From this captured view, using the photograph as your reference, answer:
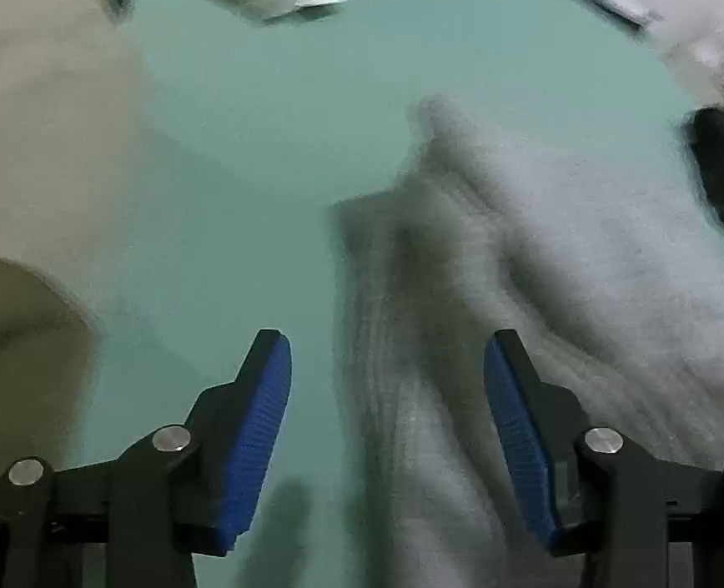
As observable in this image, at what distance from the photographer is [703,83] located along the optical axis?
1.728 metres

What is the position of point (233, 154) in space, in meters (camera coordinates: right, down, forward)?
(-0.084, -0.088, 0.317)

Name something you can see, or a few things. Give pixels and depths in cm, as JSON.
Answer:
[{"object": "green bed", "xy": [261, 96], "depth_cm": 36.3}]

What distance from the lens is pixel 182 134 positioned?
304 millimetres

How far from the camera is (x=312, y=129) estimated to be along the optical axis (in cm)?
36.9

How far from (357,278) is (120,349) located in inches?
5.52

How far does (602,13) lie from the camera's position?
1161 millimetres

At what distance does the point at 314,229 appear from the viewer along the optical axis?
12.27 inches

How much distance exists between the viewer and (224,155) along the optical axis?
312mm

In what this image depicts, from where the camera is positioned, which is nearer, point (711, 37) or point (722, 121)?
point (722, 121)

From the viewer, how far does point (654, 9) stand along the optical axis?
1.678 metres

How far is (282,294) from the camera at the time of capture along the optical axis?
10.74 inches

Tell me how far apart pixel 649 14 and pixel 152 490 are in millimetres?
1628

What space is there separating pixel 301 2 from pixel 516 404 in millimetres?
463

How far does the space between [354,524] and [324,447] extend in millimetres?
39

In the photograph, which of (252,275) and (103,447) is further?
(252,275)

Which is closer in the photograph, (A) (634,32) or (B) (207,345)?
(B) (207,345)

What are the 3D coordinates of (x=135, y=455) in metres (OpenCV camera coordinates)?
(-0.036, 0.027, 0.074)
